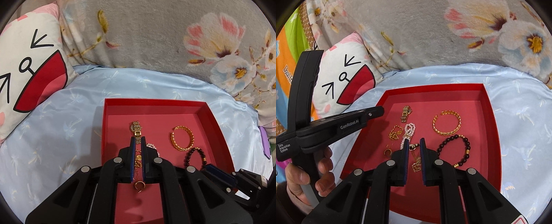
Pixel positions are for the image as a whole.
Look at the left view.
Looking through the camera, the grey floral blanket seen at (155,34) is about 21.7 cm away.
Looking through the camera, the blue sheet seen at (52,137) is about 15.8 cm away.
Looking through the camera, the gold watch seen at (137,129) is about 19.8 cm away.
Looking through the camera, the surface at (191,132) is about 21.7 cm away.
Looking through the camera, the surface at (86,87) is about 22.7 cm away.
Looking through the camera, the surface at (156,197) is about 13.2 cm away.
